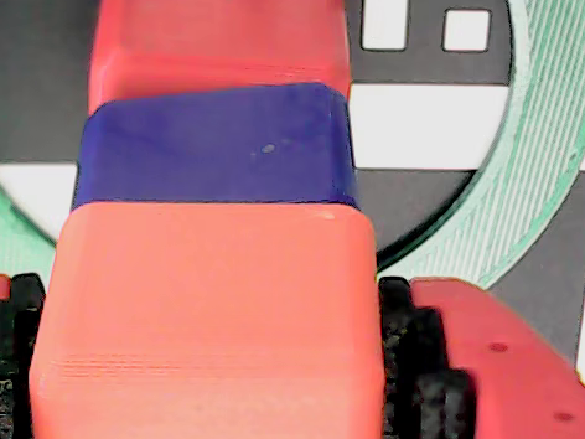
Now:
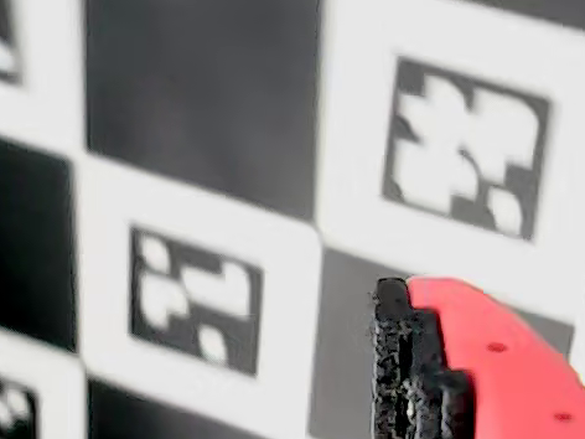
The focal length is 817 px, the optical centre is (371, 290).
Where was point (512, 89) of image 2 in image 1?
out of view
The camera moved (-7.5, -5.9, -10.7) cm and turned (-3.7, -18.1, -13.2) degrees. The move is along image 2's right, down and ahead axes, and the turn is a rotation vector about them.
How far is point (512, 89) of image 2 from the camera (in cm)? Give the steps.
Match in image 1: out of view, so can't triangulate
Estimated depth ≈ 19.4 cm
